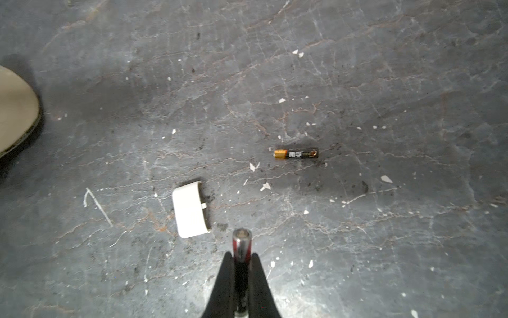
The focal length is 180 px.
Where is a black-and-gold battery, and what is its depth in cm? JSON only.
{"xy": [281, 154], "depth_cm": 18.1}
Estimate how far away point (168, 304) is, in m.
0.20
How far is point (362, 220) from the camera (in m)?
0.17
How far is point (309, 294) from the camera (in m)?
0.17
